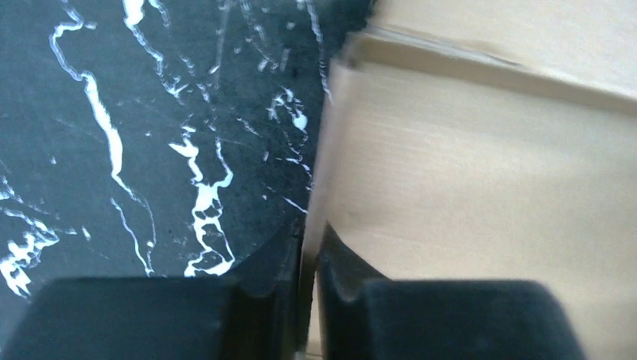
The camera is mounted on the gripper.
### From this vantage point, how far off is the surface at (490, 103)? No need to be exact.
That's 0.13 meters.

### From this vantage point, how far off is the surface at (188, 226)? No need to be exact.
That's 0.17 meters.

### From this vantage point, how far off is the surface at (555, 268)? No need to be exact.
That's 0.17 meters.

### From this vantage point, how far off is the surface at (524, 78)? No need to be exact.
That's 0.13 meters.

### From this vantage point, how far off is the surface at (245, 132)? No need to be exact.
That's 0.15 meters.

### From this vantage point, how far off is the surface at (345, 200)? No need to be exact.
That's 0.16 meters.

